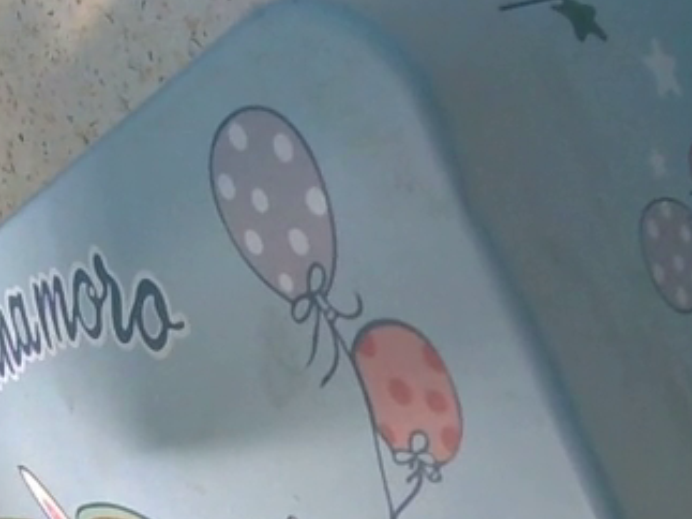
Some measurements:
What's the depth of point 555,346 in this frame? A rough figure will do. 6 cm
Checking: how far is point 159,258 from point 388,337? A rough figure will do. 3 cm
Tell me how far into the scene point 159,258 sits, measured from the camera. A rough figure will do. 9 cm
In this picture, how far from the camera is point 620,46? A rough figure will do. 8 cm
What's the distance to point 241,357 from the camera position? A rough figure will do. 8 cm
Would point 388,337 be more than 13 cm from the camera in this shot? no
